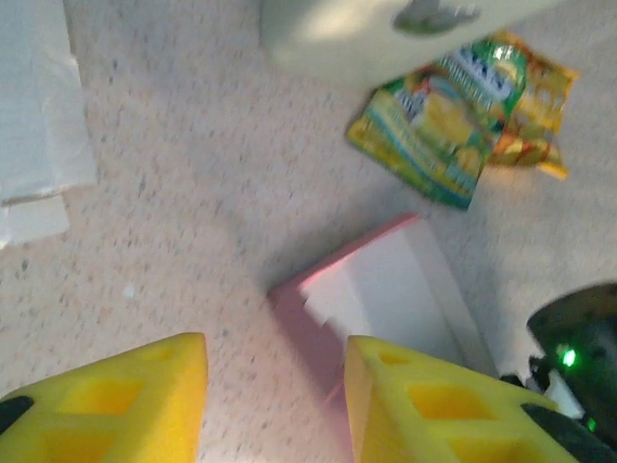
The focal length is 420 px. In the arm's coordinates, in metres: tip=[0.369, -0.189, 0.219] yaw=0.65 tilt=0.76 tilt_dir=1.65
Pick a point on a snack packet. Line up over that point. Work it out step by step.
Snack packet: at (526, 143)
Spot straight below the gripper: (134, 293)
Error right in the image ≈ 0.357 m
Error up in the image ≈ 0.137 m
Image right, in the arm's axes = (cos(yaw), sin(yaw)) = (cos(0.65), sin(0.65)) = (0.796, 0.605)
Image up, in the arm's axes = (-sin(yaw), cos(yaw)) = (-0.605, 0.796)
Move = error right * image right + error up * image up = 0.357 * (0.796, 0.605) + 0.137 * (-0.605, 0.796) = (0.201, 0.325) m
Target = tip + move = (0.369, -0.189) + (0.201, 0.325) = (0.570, 0.136) m
Distance to move = sqrt(0.201^2 + 0.325^2) = 0.382 m
Lined up before moving (within 0.02 m)? 0.382 >= 0.02, so no
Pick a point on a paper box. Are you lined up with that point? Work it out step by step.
Paper box: at (5, 142)
Spot straight below the gripper: (134, 293)
Error right in the image ≈ -0.078 m
Error up in the image ≈ 0.088 m
Image right, in the arm's axes = (cos(yaw), sin(yaw)) = (cos(0.65), sin(0.65)) = (0.796, 0.605)
Image up, in the arm's axes = (-sin(yaw), cos(yaw)) = (-0.605, 0.796)
Move = error right * image right + error up * image up = -0.078 * (0.796, 0.605) + 0.088 * (-0.605, 0.796) = (-0.115, 0.023) m
Target = tip + move = (0.369, -0.189) + (-0.115, 0.023) = (0.254, -0.166) m
Distance to move = sqrt((-0.115)^2 + 0.023^2) = 0.117 m
Lined up (within 0.02 m)? 0.117 >= 0.02, so no
